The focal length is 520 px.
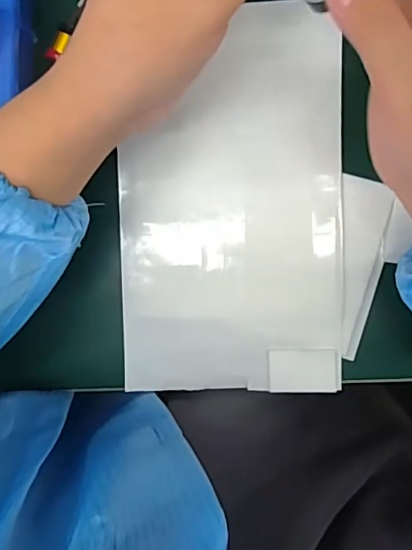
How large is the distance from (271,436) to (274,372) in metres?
0.04

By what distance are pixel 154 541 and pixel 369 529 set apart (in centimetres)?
12.1

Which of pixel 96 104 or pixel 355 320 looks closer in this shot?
pixel 96 104

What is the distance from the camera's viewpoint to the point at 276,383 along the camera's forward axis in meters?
0.37

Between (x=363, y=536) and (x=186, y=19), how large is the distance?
0.863 ft

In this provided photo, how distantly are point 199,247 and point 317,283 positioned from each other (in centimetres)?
8.3

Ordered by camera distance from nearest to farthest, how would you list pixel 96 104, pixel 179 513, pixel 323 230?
pixel 96 104
pixel 179 513
pixel 323 230

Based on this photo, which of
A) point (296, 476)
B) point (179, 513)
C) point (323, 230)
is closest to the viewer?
point (179, 513)

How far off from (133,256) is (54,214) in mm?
112

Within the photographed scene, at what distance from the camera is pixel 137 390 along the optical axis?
14.82 inches

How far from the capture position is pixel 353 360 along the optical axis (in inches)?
14.44

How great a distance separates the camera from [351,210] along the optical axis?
1.150 ft

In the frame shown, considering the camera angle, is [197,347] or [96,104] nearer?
[96,104]

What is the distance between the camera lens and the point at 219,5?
21.1 cm

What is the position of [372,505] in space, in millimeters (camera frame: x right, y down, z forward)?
(94, 129, 310)

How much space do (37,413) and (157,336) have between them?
3.64 inches

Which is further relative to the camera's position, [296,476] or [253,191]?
[253,191]

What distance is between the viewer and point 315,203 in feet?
1.15

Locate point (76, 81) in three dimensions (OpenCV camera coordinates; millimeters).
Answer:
(-58, -87, 227)

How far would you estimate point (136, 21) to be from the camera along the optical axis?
209mm

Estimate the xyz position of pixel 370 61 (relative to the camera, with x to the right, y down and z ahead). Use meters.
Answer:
(0.071, -0.093, 0.223)

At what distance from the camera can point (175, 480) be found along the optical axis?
0.28 meters

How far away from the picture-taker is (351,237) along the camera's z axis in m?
0.35
